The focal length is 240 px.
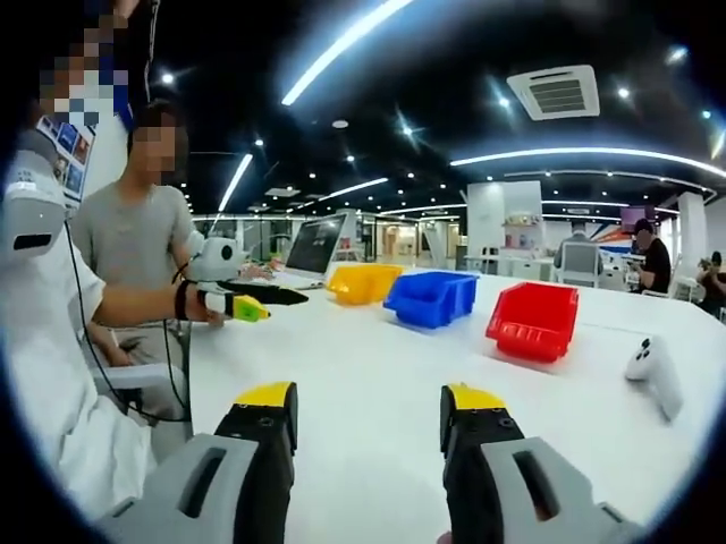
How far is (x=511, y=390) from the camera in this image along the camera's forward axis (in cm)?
19.0

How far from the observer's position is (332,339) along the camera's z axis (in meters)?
0.348

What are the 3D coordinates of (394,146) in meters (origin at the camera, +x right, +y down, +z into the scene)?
(0.447, -2.183, 3.652)

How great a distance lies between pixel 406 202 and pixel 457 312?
5.003 m

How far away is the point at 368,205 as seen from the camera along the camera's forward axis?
5.219 m

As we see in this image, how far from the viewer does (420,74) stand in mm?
1840

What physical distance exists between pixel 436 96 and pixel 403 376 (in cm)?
310.7

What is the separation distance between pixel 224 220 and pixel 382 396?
6.123m

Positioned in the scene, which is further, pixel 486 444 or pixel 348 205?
pixel 348 205

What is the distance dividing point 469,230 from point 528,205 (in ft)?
5.873

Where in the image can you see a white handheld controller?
(655, 368)

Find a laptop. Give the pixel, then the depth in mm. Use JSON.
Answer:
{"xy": [314, 244], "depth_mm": 873}

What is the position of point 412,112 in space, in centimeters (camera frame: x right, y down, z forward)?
(59.5, -217.4, 263.8)

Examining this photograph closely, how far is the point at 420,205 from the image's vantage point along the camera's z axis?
5.069 metres

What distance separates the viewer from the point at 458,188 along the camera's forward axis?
202.19 inches

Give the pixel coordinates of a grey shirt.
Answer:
(136, 244)

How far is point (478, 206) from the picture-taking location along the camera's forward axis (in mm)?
4838

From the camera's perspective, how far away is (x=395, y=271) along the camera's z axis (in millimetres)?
591

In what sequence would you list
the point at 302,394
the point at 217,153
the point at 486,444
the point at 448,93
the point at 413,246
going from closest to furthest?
the point at 486,444 < the point at 302,394 < the point at 448,93 < the point at 217,153 < the point at 413,246

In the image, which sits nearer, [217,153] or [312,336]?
[312,336]
